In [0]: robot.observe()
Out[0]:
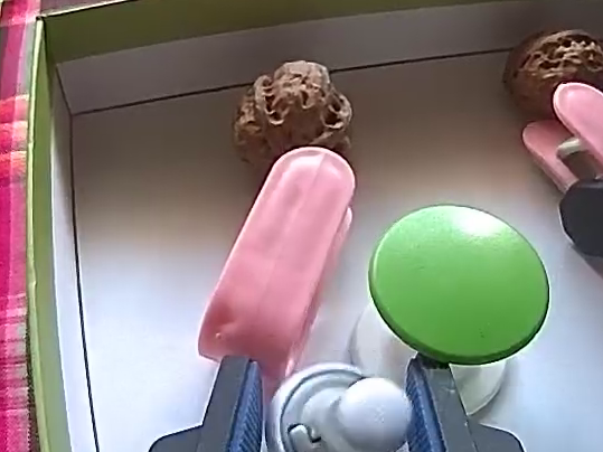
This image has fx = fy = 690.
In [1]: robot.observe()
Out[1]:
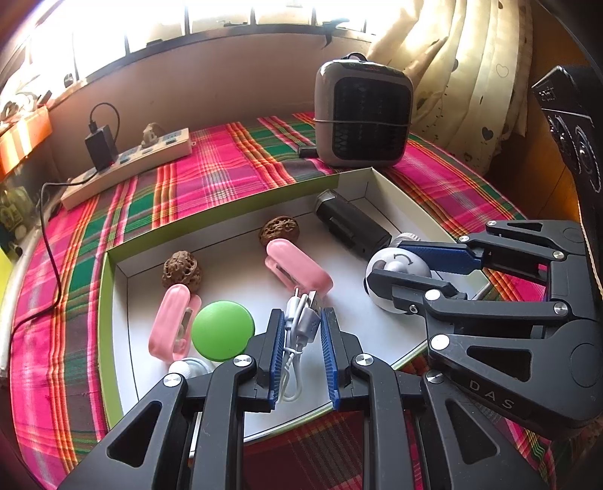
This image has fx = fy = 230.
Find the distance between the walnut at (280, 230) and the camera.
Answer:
0.159 m.
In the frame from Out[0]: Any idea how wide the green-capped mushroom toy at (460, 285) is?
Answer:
0.032 m.
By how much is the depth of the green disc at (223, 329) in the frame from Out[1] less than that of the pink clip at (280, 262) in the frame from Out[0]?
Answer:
0.023 m.
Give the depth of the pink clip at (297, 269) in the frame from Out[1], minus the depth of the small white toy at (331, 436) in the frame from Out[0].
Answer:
0.028 m.
